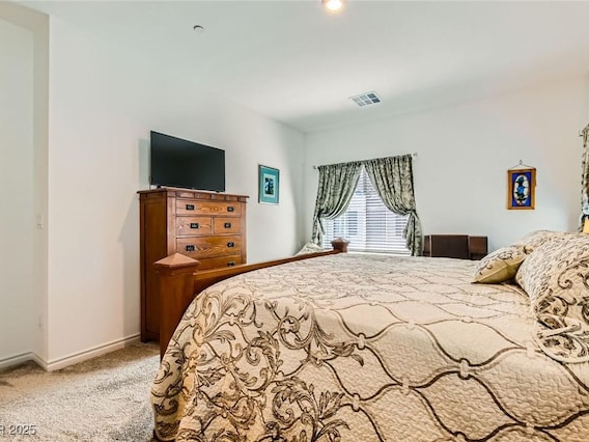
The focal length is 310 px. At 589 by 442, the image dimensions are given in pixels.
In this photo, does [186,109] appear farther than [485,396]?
Yes

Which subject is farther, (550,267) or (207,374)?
(207,374)

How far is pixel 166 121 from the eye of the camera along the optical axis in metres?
3.22

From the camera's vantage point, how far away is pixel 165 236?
2.71m

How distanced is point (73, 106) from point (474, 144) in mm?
4207

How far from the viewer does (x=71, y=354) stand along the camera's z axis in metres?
2.46

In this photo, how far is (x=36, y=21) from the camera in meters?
2.45

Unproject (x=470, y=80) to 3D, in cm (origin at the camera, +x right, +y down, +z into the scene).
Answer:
(190, -152, 326)

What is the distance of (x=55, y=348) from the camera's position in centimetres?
238

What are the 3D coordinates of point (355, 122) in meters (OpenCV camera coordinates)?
(0.93, -1.49, 4.69)

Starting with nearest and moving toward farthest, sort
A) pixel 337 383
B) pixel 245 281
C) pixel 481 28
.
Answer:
1. pixel 337 383
2. pixel 245 281
3. pixel 481 28

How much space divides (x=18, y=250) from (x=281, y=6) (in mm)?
2718

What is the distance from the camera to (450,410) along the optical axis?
30.5 inches

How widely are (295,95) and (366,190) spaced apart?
177 cm

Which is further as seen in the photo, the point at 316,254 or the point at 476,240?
the point at 476,240

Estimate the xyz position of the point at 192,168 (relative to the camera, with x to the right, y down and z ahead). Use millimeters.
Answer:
(-1061, -546, 3291)

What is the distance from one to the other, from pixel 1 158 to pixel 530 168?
5006mm

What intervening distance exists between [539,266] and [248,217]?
3.44 meters

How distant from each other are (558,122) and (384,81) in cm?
200

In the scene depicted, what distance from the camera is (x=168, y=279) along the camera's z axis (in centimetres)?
142

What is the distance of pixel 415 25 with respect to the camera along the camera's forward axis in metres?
2.37

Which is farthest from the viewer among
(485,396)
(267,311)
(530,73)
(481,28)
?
(530,73)

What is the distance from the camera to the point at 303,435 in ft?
3.25
